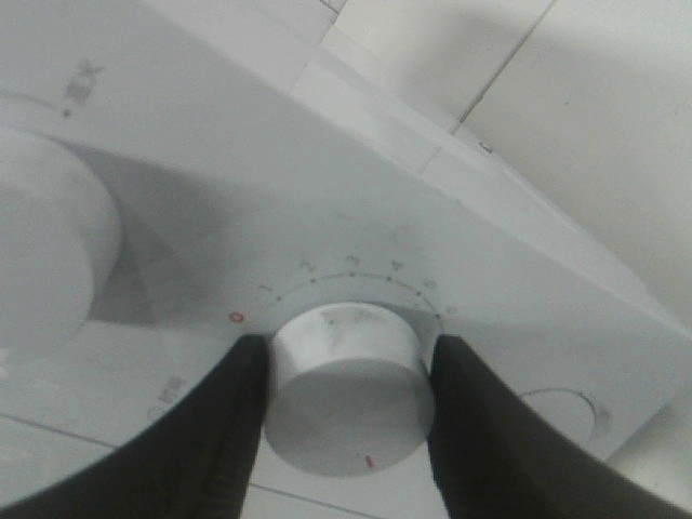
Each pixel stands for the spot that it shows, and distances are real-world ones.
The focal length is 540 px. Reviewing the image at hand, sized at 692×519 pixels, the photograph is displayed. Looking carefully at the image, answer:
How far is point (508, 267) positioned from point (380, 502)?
7.8 cm

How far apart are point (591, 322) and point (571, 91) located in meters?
0.20

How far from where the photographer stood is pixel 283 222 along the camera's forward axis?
0.10 m

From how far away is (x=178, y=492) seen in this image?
0.06 metres

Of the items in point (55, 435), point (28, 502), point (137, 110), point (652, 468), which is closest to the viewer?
point (28, 502)

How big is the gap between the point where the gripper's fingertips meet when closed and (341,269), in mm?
29

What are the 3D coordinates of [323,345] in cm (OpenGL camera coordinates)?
(-0.4, -2.0, -10.1)

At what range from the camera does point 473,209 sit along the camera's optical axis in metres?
0.11

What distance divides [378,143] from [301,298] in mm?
35

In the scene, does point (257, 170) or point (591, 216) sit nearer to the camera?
point (257, 170)

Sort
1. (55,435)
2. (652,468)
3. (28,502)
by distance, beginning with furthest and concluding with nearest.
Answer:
1. (652,468)
2. (55,435)
3. (28,502)

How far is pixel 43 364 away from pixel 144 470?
57 mm

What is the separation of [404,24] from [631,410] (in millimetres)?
522

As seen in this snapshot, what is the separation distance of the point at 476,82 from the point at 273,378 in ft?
1.11

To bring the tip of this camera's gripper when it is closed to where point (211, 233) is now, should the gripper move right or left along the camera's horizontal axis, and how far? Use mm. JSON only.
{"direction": "left", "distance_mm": 25}

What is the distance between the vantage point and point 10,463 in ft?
0.42

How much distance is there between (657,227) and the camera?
0.20m

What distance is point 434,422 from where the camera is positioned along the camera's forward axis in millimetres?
109

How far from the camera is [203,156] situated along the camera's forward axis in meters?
0.09

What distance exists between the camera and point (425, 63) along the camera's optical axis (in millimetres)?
491

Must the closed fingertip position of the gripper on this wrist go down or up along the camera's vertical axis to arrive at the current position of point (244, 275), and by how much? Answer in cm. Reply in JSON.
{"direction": "up", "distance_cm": 2.4}

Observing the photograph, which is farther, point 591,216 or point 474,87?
point 474,87

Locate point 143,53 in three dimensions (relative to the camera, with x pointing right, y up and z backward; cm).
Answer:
(-3.2, 2.9, -8.6)

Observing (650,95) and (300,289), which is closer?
(300,289)

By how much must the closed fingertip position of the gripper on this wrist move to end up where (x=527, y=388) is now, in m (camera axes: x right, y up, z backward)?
(0.043, -0.005, -0.011)

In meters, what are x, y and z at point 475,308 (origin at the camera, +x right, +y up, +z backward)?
(0.028, -0.015, -0.116)

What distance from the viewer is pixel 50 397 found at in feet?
0.38
